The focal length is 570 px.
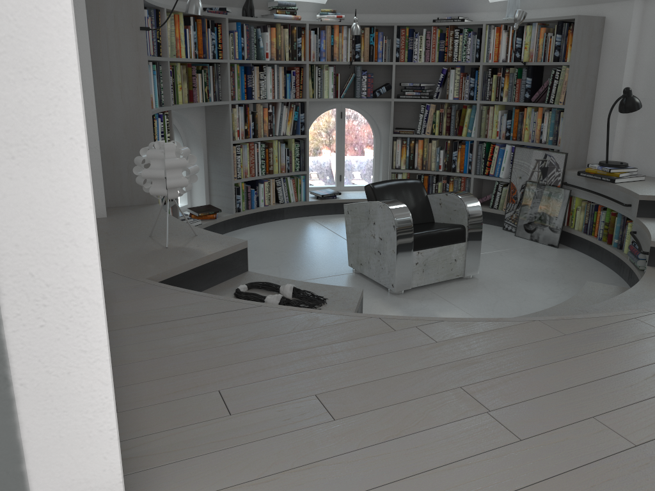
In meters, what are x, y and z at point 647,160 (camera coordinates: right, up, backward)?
(2.82, 0.60, -5.00)

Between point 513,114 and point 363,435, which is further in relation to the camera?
point 513,114

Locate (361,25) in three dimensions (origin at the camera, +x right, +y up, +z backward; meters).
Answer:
(0.35, 2.12, -5.91)

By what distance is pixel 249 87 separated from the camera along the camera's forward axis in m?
5.64

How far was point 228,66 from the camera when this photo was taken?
531 centimetres

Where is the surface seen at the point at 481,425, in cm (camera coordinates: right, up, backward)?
(40, -51, -147)

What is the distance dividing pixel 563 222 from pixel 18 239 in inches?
199

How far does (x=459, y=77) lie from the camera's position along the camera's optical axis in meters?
5.94

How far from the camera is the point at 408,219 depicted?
4021mm

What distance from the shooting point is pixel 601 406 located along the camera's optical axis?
1551 millimetres

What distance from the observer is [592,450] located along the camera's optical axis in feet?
4.50

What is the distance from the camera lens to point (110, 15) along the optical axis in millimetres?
3457

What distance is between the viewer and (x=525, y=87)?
5539mm

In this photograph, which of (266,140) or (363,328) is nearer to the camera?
(363,328)

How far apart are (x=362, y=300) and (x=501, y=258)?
2.50m

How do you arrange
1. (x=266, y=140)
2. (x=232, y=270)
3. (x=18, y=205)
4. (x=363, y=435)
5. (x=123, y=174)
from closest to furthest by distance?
(x=18, y=205) < (x=363, y=435) < (x=232, y=270) < (x=123, y=174) < (x=266, y=140)

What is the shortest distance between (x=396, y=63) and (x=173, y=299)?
4482 millimetres

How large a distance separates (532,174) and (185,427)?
480 centimetres

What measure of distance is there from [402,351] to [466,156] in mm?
4546

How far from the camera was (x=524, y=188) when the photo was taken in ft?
18.2

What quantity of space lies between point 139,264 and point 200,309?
2.10ft

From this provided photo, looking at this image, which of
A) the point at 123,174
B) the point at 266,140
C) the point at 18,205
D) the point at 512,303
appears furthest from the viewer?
the point at 266,140

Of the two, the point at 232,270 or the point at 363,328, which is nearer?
the point at 363,328
